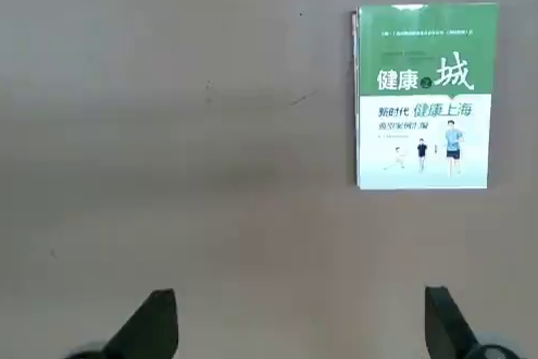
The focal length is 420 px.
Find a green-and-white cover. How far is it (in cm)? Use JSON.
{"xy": [424, 56], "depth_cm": 53.4}
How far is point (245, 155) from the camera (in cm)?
60.4
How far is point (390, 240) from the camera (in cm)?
63.2
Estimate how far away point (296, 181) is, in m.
0.61
